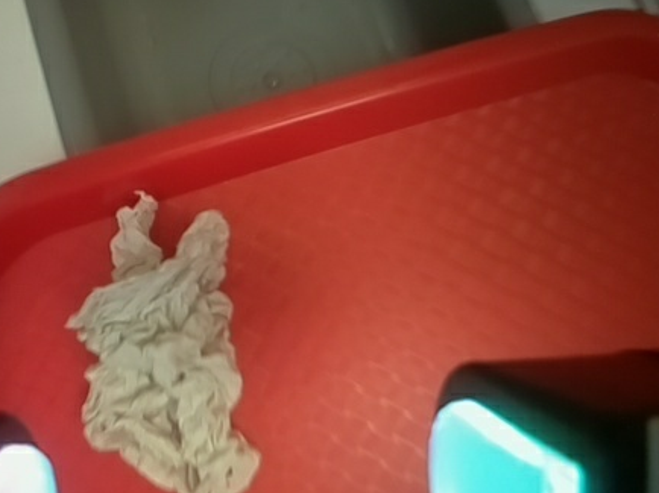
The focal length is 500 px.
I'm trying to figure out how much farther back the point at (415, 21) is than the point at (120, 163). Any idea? 57 millimetres.
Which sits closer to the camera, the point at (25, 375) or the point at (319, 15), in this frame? The point at (25, 375) is nearer the lens.
